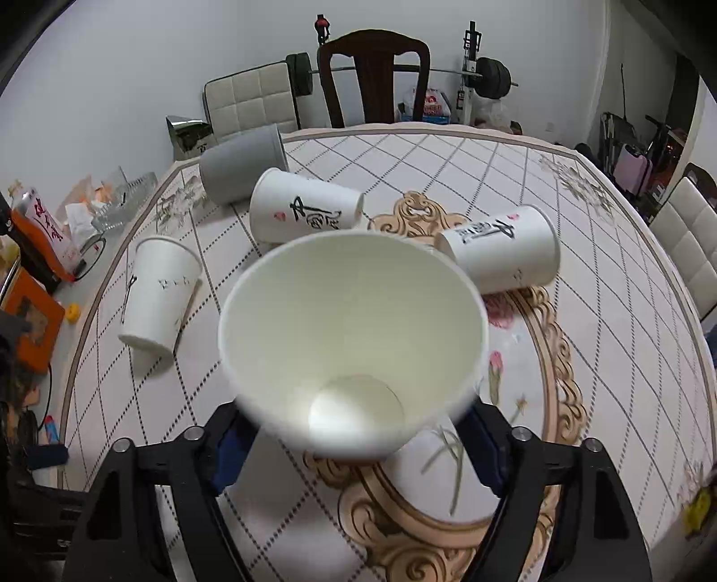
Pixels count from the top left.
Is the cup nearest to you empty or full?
Empty

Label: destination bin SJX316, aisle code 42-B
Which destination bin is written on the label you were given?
SJX316

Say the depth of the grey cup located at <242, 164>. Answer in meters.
around 0.262 metres

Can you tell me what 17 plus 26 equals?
43

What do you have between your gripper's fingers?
A white cup

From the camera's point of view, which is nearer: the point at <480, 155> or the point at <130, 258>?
the point at <130, 258>

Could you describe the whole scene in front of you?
I'm looking down at a table with a patterned, diamond-lined cover, where several paper cups are scattered behind one large-looking cup close to me. Around the table there are chairs, including padded white ones and a dark wooden one. A barbell on a rack stands by the far wall, and assorted clutter sits off to the left.

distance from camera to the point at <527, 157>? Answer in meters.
around 0.367 metres

